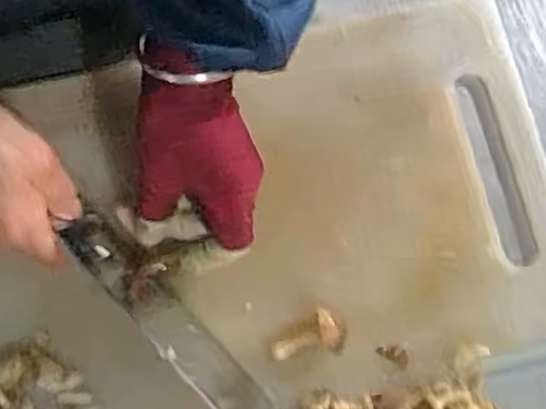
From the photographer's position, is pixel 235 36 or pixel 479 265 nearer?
pixel 235 36

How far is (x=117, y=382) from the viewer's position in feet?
1.521

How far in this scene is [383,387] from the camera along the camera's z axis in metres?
0.482

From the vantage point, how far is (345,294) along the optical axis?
0.497 m

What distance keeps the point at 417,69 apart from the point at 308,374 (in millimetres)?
219

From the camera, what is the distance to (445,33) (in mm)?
536

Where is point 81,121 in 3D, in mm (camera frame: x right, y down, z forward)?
(-126, -54, 478)

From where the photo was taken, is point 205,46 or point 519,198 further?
point 519,198

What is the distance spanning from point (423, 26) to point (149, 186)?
23.6cm

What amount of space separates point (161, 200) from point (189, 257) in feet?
0.180

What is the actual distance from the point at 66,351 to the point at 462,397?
0.812ft

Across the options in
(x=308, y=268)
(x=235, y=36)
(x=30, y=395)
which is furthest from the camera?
(x=308, y=268)

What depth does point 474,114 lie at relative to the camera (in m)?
0.530

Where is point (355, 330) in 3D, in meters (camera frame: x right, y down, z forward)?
(0.051, 0.081, 0.492)

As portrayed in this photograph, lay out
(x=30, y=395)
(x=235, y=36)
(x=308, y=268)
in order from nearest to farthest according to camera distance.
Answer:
(x=235, y=36) → (x=30, y=395) → (x=308, y=268)

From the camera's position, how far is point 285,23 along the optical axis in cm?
40.2

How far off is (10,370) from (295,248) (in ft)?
0.651

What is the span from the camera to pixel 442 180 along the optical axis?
513mm

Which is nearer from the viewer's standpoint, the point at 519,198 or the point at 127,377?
the point at 127,377

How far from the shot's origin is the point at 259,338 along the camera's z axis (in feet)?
1.582

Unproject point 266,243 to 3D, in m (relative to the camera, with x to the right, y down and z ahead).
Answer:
(-0.005, 0.026, 0.497)

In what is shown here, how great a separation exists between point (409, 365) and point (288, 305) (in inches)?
3.30

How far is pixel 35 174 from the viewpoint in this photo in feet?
1.225
